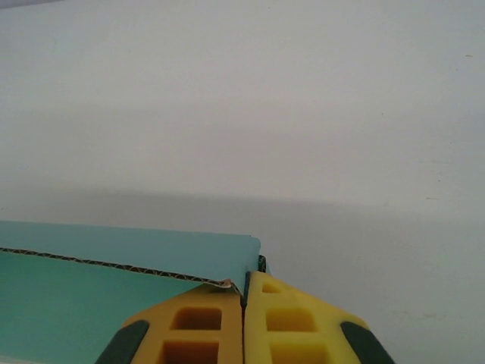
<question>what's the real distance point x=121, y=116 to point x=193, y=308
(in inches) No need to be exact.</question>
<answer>12</answer>
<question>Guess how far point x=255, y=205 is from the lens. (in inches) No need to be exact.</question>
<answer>9</answer>
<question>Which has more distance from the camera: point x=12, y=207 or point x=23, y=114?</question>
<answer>point x=23, y=114</answer>
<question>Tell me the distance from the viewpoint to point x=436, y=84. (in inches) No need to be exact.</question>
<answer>10</answer>
